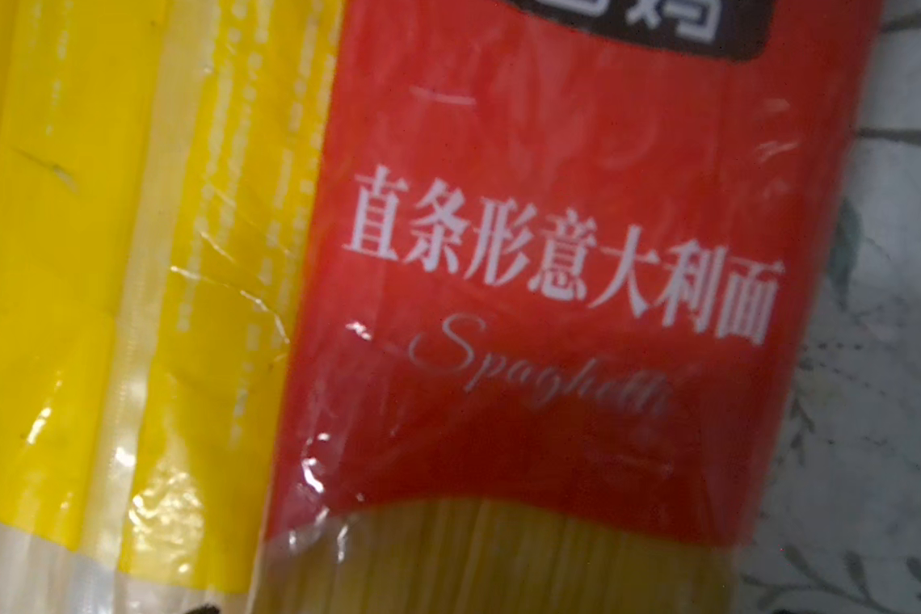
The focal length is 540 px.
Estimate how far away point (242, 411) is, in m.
0.097
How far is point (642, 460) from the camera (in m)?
0.079
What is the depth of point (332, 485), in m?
0.083
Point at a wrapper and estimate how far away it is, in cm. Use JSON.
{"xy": [608, 35], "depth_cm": 7.1}
